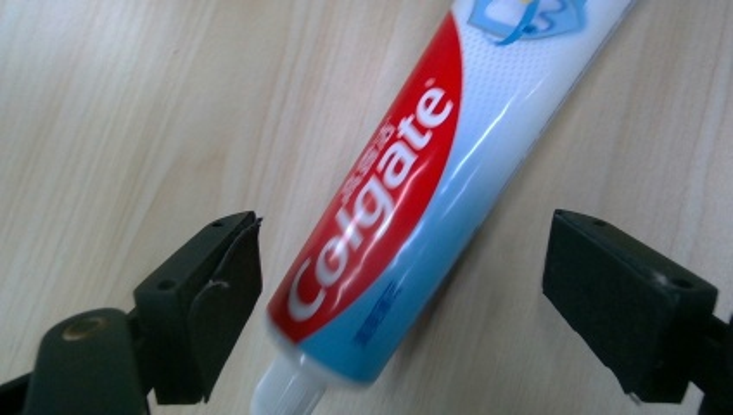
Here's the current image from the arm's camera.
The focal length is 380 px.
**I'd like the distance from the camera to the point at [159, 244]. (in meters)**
Maybe 0.149 m.

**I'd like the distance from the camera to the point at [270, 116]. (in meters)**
Maybe 0.146 m.

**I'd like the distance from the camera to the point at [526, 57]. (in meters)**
Maybe 0.103 m.

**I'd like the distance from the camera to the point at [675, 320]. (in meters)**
Maybe 0.061 m.

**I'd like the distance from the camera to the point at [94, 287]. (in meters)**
Maybe 0.152 m.

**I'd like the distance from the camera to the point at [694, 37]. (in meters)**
Maybe 0.124 m.

